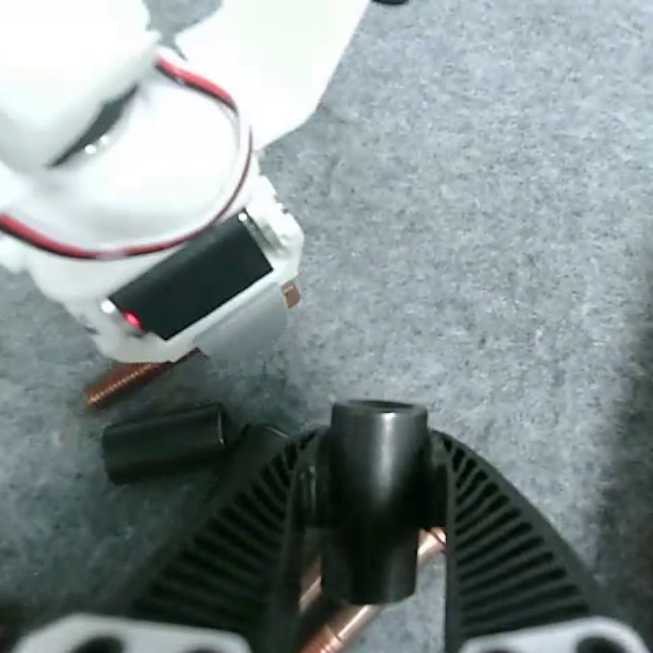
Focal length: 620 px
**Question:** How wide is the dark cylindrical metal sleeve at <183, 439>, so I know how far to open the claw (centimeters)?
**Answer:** My estimate is 1.7 centimeters.

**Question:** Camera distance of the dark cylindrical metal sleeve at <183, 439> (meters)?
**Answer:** It's about 0.176 meters away.

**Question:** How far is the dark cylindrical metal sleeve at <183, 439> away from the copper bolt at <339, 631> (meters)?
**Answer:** Somewhere around 0.068 meters.

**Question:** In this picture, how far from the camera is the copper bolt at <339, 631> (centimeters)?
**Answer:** Approximately 15.9 centimeters.

